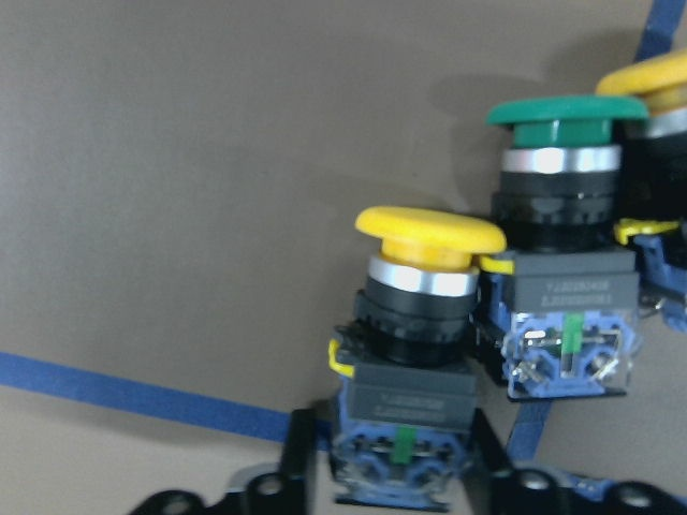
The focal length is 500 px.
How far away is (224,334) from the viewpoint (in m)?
0.149

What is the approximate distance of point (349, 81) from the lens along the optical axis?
142 millimetres

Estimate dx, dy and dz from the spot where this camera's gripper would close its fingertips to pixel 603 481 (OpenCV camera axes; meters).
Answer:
(0.074, 0.017, 0.007)

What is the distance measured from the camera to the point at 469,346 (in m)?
0.150

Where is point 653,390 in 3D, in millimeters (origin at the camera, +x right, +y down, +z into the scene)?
(101, 43, 164)

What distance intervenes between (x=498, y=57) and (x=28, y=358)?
0.163 m

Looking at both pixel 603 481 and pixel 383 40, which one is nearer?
pixel 383 40

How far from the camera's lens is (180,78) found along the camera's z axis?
13.8cm

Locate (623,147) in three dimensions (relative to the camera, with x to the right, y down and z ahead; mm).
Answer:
(76, -31, 137)

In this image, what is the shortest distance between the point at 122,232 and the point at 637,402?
0.560ft

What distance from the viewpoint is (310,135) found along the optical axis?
0.470ft

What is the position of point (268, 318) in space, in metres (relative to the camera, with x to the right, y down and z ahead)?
(-0.023, 0.018, 0.150)

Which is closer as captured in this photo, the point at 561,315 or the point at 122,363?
the point at 561,315

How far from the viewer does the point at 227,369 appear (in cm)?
15.1

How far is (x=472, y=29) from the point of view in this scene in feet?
0.469

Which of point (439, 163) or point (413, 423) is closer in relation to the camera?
point (413, 423)

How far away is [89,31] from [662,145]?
154 mm

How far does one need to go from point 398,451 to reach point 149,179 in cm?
10.1

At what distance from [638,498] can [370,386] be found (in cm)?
6.1

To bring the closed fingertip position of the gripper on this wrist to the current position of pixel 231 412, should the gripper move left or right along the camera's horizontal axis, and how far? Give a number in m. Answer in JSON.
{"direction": "left", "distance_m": 0.048}

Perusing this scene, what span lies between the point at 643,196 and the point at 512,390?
6.8 cm

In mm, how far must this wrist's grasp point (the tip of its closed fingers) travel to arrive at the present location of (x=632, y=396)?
83

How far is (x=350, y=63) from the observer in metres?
0.141

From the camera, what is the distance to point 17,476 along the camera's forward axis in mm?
150
